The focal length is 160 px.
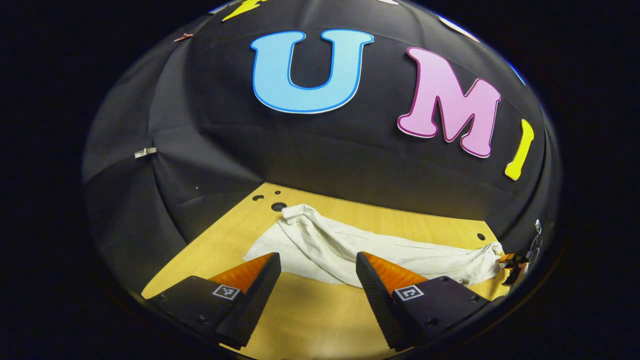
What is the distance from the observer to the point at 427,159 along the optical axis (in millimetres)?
366

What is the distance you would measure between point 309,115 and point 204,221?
0.690 meters

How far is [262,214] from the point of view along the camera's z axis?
481 mm

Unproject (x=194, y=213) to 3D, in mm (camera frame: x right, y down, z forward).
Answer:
(-573, 157, 555)

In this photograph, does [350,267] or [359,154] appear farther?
[359,154]

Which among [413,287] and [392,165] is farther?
[392,165]

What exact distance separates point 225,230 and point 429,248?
1.954 ft

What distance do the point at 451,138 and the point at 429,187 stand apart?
0.197 metres

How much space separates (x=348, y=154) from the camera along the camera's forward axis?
430 millimetres

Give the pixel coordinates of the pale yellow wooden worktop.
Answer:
[305, 320]

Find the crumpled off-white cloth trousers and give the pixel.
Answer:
[350,247]

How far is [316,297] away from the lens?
242mm

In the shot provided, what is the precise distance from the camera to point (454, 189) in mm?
399

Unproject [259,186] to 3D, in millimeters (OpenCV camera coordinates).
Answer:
(-256, 13, 653)

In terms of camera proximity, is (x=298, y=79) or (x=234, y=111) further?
(x=234, y=111)

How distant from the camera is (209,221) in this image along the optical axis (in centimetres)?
61.0

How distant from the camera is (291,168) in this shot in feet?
1.746

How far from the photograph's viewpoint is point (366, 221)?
49.7 cm

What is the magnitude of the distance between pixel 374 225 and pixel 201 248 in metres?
0.517
